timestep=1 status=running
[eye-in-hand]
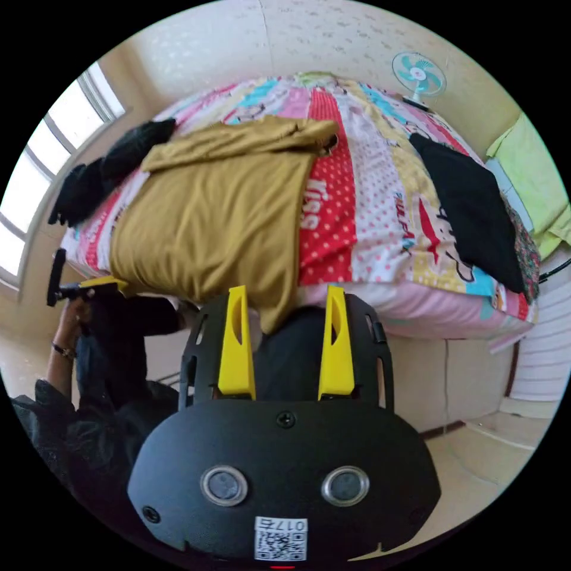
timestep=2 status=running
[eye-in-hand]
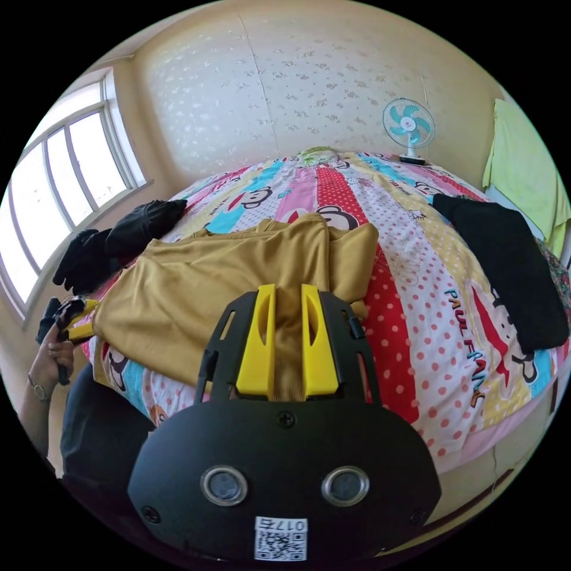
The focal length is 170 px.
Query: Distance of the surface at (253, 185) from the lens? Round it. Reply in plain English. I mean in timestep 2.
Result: That's 23 inches.
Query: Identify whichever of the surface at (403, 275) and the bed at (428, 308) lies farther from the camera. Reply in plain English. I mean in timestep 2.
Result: the surface at (403, 275)
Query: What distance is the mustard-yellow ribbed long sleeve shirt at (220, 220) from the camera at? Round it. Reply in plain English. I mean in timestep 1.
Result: Its depth is about 8 inches.
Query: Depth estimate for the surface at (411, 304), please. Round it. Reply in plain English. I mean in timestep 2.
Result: It's 6 inches away.
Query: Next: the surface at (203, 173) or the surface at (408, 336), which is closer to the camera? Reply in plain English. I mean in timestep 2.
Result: The closer one is the surface at (408, 336).
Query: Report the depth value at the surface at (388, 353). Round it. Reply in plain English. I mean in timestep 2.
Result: I'd estimate 5 inches.
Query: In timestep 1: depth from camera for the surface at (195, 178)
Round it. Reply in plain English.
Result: Close to 9 inches.
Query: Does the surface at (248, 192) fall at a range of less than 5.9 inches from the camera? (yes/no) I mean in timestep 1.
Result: no
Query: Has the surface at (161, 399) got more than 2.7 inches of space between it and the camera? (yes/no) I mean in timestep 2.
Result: yes
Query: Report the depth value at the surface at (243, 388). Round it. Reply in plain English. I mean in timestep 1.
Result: 2 inches or so.
